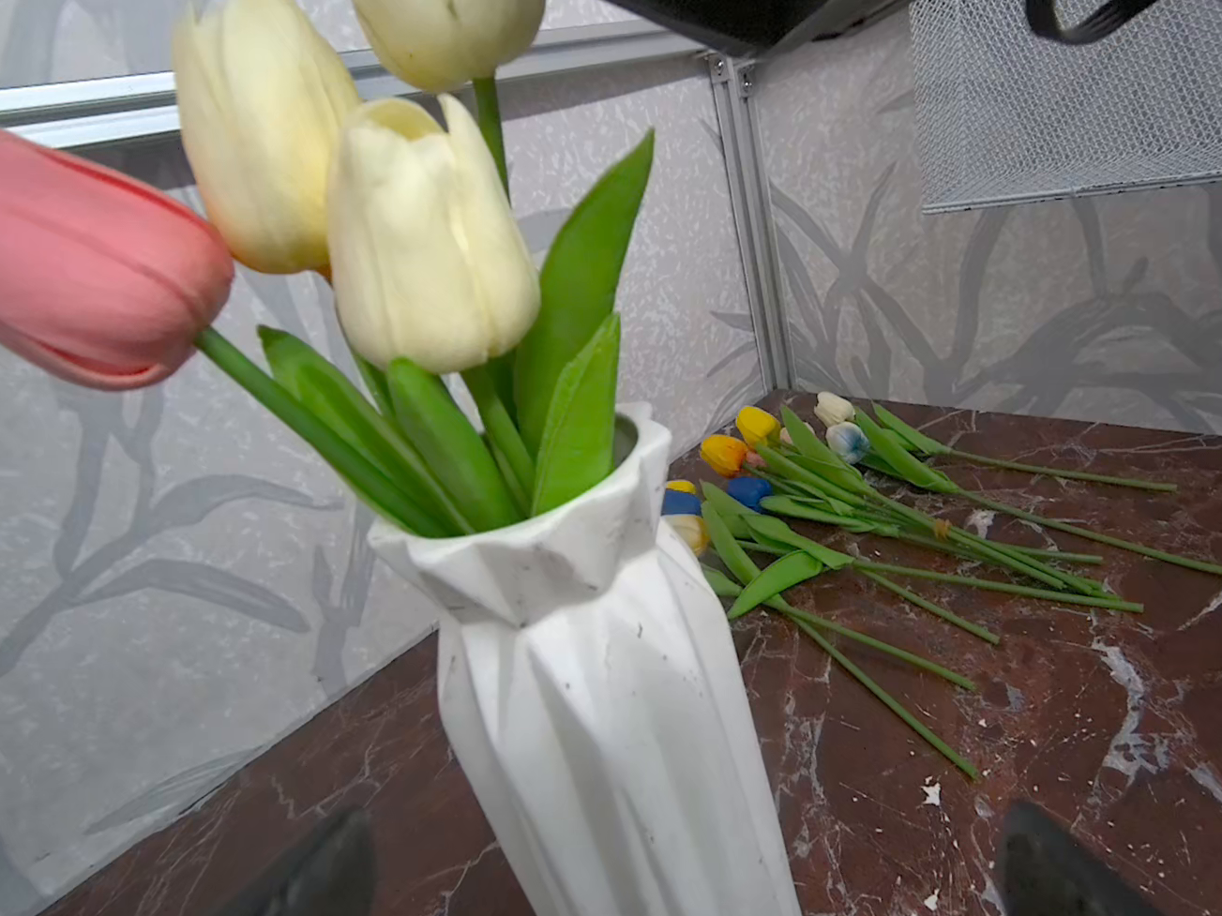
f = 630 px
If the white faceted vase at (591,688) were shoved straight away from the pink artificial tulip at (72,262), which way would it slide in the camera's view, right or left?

right

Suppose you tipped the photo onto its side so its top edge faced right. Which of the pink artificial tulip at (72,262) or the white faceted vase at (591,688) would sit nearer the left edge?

the white faceted vase

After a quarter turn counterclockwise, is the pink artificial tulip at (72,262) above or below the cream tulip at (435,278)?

below

